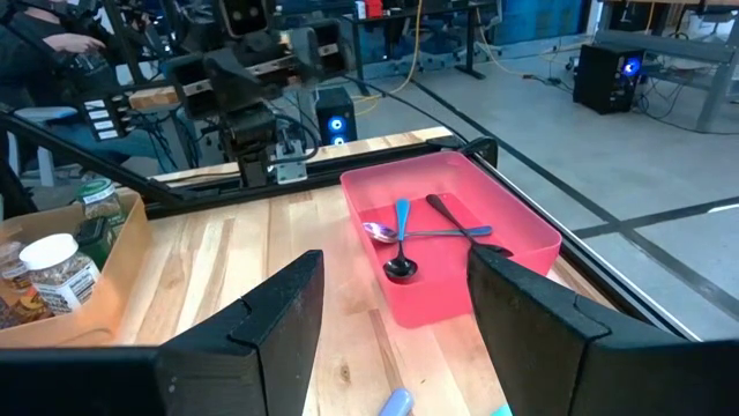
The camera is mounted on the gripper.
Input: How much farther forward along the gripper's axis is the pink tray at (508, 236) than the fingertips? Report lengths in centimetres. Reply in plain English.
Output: The pink tray at (508, 236) lies ahead of the gripper tips, along the gripper axis, by 34.3 cm.
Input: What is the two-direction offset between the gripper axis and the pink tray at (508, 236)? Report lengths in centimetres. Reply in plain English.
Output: To center the pink tray at (508, 236) on the tool axis, the gripper moves 16.4 cm to the right and 14.8 cm down.
